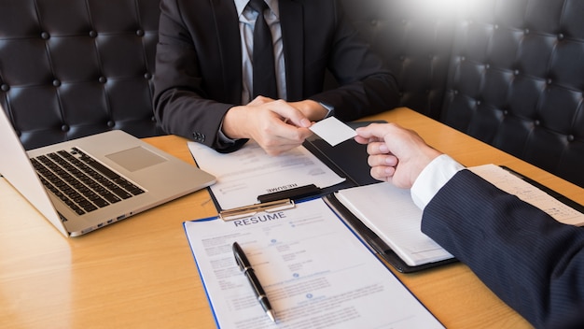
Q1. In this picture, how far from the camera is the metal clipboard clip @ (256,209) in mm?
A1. 912 millimeters

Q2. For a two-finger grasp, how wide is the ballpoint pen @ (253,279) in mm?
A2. 11 millimeters

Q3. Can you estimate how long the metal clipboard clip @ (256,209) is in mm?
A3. 113 millimeters

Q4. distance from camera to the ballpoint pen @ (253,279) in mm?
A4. 762 millimeters

